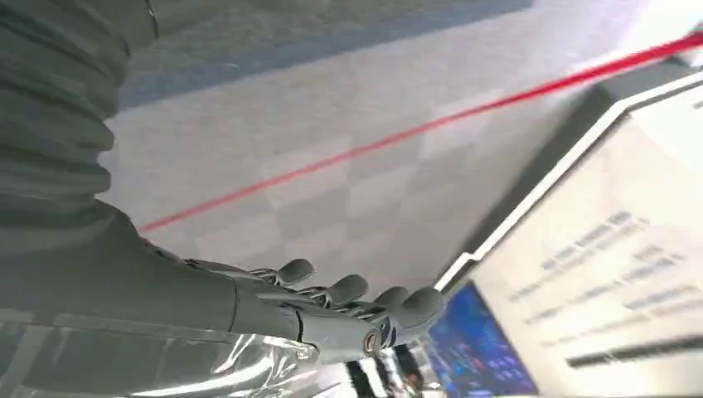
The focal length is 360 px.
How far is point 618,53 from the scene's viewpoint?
2311 millimetres
